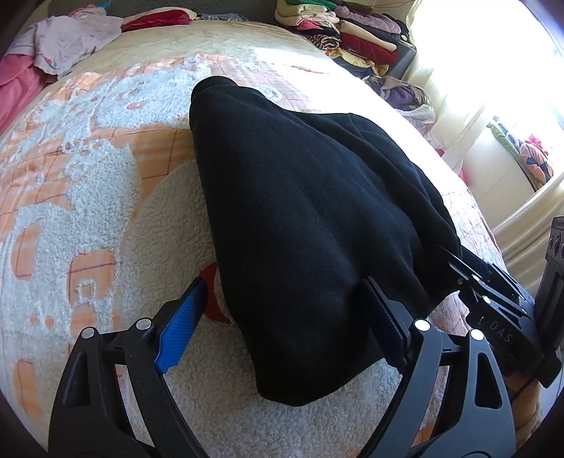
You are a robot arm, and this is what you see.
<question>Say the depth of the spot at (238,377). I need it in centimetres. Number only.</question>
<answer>9.9</answer>
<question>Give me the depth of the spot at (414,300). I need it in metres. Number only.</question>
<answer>0.115</answer>
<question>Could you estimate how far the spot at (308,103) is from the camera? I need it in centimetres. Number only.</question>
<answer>31.2</answer>
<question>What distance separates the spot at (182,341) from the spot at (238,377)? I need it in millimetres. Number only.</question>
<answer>47</answer>
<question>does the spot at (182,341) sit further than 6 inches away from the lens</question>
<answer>No.</answer>
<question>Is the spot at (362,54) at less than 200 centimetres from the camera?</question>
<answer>Yes.</answer>
